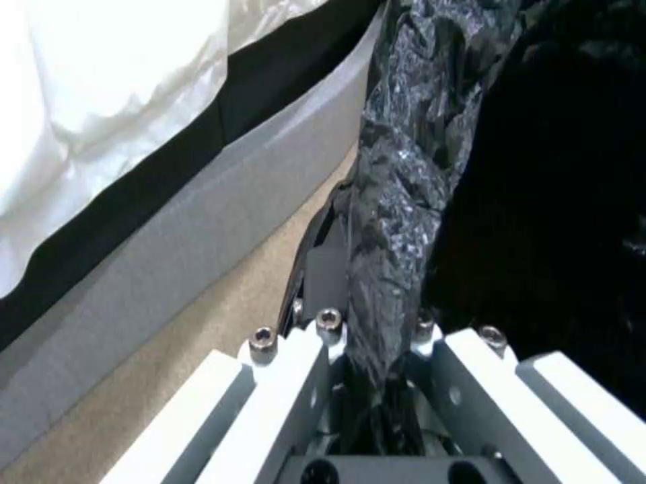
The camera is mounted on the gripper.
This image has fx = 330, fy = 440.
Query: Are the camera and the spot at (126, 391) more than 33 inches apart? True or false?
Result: false
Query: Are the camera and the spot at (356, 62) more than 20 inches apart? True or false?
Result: true
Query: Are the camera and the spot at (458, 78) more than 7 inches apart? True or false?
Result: false
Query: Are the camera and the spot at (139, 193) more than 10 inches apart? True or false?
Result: true
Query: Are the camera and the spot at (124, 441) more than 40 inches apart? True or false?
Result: false
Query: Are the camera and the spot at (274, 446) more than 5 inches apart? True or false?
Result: false
